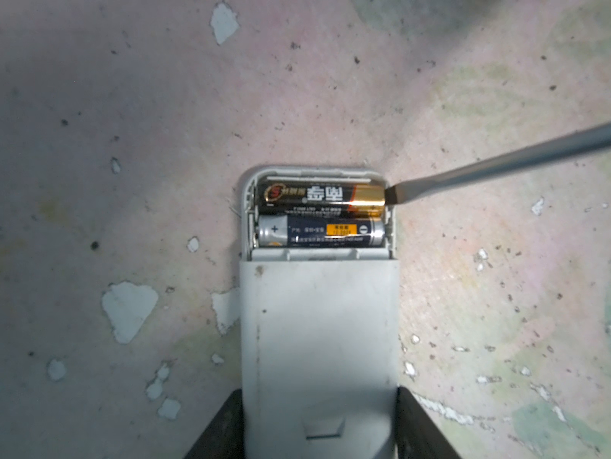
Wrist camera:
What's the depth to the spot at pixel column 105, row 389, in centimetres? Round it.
Estimated at 9 centimetres.
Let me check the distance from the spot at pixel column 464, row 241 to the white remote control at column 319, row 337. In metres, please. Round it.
Roughly 0.07 metres.
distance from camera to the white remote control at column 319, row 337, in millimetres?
The white remote control at column 319, row 337 sits about 82 millimetres away.
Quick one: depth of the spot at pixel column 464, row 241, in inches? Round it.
4 inches, roughly.
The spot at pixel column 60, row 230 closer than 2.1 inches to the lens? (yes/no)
No
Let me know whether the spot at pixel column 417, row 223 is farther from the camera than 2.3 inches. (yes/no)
Yes
